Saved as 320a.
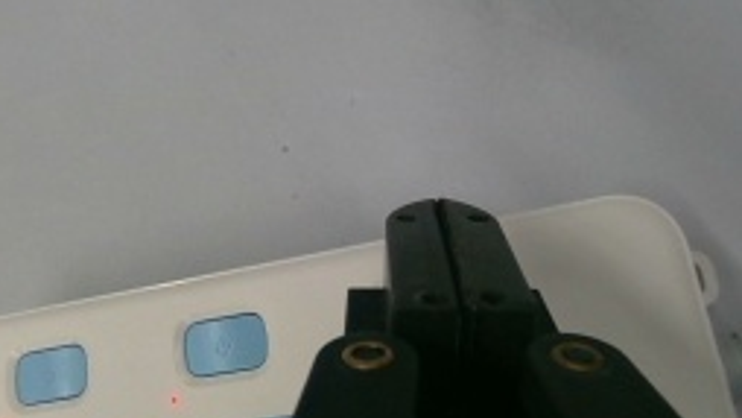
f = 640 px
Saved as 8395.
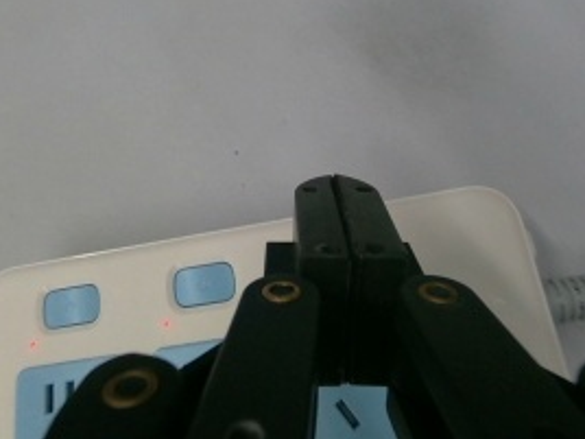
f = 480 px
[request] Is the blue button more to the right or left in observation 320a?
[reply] left
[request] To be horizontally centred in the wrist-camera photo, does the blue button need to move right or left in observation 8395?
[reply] right
